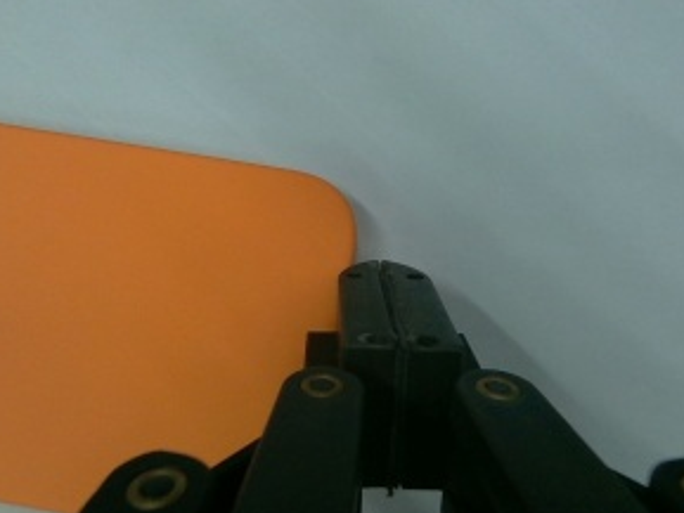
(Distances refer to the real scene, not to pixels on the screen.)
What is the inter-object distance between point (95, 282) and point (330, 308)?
0.148ft

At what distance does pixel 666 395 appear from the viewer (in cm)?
11.0

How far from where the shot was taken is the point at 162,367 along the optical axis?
94 millimetres

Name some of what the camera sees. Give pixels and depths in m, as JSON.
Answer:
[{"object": "orange phone case", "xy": [65, 325], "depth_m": 0.095}]

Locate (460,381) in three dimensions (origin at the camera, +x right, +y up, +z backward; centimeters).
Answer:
(1.5, -1.6, -6.8)

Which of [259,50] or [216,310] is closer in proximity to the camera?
[216,310]

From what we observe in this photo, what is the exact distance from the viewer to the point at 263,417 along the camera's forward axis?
92 mm

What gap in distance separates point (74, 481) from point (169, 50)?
0.345ft

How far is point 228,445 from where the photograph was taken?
0.091m

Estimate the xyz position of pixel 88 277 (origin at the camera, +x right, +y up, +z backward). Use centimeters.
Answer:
(-4.9, -0.4, -9.7)

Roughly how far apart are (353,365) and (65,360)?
0.058 meters

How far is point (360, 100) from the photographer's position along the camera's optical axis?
131 millimetres

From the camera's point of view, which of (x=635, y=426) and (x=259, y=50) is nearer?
(x=635, y=426)

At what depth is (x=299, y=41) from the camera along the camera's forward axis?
136 millimetres

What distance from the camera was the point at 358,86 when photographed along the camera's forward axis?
0.132m

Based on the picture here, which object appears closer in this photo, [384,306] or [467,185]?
[384,306]

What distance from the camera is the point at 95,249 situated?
9.9cm

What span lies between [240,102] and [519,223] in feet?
0.245
